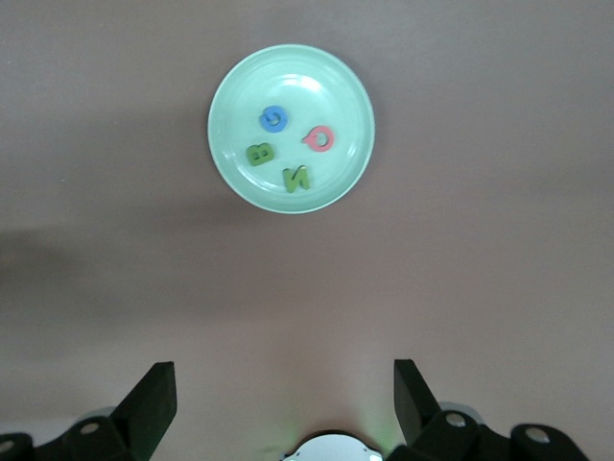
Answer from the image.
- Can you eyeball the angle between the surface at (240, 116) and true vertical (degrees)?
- 82 degrees.
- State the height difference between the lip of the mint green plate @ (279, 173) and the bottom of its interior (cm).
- 2.3 cm.
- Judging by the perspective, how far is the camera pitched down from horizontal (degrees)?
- 68 degrees.
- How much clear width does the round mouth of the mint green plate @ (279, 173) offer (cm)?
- 18.8 cm.
